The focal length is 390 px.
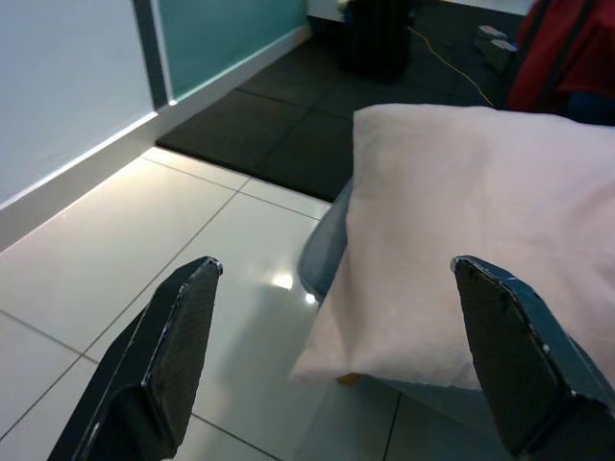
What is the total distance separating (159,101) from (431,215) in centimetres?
114.0

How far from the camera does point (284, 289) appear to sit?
92.6cm

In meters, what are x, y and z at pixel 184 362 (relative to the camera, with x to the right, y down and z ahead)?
(-0.026, 0.027, 0.082)

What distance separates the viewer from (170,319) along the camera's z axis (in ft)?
0.255

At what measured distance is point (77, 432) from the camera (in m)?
0.061

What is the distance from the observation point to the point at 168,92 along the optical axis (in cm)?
126.1

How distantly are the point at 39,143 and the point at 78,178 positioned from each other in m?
0.146

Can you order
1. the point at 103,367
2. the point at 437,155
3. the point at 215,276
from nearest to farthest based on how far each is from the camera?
the point at 103,367, the point at 215,276, the point at 437,155

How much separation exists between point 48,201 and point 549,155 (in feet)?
3.538

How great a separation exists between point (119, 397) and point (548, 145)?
1.475ft

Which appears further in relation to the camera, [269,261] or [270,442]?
[269,261]

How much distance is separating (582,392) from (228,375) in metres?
0.771

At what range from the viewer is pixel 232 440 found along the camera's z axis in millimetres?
677

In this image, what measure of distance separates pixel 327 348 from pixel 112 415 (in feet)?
0.904

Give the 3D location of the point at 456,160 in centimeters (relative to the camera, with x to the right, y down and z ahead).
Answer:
(14.8, -7.2, 39.9)

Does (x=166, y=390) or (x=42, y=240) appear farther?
(x=42, y=240)

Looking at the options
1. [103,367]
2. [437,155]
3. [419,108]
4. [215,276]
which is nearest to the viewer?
[103,367]

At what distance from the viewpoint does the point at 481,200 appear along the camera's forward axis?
0.347 m

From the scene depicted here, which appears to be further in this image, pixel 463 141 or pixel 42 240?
pixel 42 240

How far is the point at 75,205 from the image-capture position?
1058mm

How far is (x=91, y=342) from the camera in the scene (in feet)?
2.577

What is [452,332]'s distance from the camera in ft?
0.947

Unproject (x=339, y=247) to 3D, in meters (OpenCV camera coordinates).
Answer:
(0.034, 0.019, 0.468)
